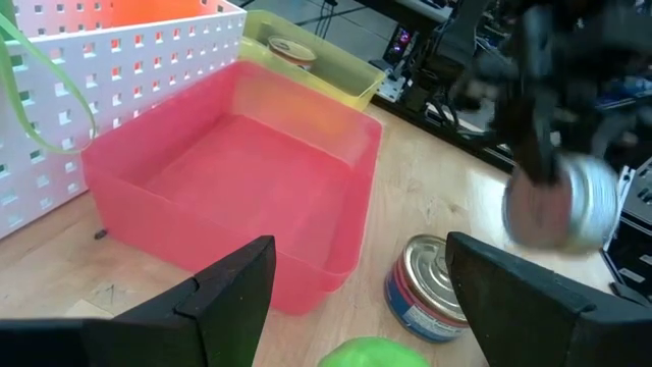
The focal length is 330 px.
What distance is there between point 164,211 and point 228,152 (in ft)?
0.545

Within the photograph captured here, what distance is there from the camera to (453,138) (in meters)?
0.619

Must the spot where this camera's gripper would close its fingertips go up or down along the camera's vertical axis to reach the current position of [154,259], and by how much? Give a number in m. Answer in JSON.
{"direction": "down", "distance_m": 0.033}

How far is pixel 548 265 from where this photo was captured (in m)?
0.423

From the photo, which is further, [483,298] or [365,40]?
[365,40]

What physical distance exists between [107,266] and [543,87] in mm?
359

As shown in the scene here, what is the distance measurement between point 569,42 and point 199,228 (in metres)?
0.330

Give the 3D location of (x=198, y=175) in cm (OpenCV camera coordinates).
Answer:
(-12.5, -1.1, 31.6)

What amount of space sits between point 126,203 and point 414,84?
1.750 ft

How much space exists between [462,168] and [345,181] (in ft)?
0.845

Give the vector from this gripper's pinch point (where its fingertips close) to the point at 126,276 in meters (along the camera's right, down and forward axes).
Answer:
(-0.146, 0.041, 0.111)

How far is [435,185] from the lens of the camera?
478mm

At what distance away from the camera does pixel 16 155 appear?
18.8 cm

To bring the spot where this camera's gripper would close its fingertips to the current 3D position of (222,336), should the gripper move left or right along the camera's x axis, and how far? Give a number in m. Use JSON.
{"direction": "left", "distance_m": 0.032}

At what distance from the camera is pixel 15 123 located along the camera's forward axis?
0.180m

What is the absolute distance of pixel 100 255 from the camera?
225mm

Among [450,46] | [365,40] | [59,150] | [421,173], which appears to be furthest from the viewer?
[365,40]

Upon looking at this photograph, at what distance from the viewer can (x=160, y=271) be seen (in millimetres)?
232

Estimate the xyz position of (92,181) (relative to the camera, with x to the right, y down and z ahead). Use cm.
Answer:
(-14.7, -0.3, 20.4)

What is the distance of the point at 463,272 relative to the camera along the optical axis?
0.094 m

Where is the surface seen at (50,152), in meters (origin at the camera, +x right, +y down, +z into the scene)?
(-0.178, -0.022, 0.208)

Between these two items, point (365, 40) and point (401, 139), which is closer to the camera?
point (401, 139)

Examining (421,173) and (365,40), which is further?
(365,40)

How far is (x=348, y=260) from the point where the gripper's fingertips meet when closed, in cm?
12.7

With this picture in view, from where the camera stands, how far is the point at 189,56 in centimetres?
29.4

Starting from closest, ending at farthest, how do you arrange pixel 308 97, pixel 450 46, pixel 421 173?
pixel 308 97 → pixel 421 173 → pixel 450 46

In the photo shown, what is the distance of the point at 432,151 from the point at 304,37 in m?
0.316
